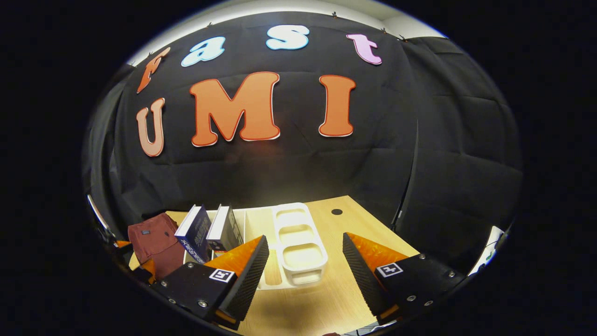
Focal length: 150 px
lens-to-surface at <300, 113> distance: 52.2cm
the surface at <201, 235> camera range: 27.1cm
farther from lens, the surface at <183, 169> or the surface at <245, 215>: the surface at <183, 169>
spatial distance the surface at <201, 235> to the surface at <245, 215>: 15.1cm
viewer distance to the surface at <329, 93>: 49.9cm
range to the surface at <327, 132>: 57.2cm
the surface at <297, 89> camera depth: 47.8cm
